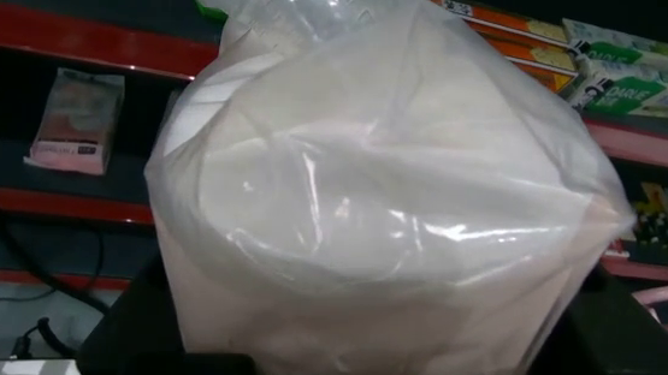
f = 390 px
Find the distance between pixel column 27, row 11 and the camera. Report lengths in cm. roughly 34.3 cm
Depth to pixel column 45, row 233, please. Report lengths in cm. roughly 96.3 cm
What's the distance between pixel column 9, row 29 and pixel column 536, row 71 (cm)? roughly 51.9 cm
